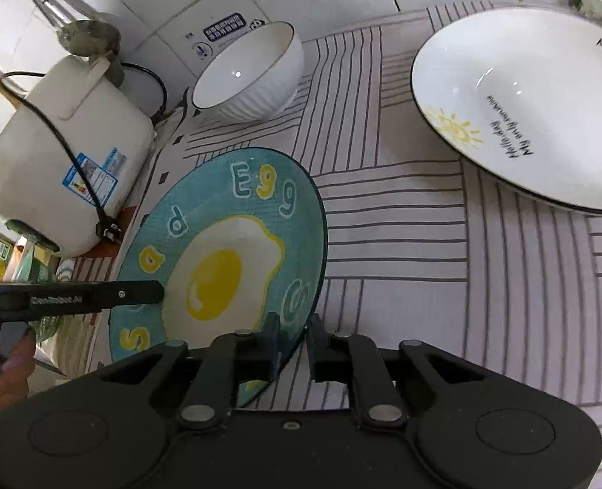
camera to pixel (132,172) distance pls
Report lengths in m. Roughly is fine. 0.37 meters
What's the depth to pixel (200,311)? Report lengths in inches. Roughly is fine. 8 inches
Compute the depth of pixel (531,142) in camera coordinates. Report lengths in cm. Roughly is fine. 14 centimeters
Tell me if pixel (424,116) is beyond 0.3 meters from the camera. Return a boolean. false
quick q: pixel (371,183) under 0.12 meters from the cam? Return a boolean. false
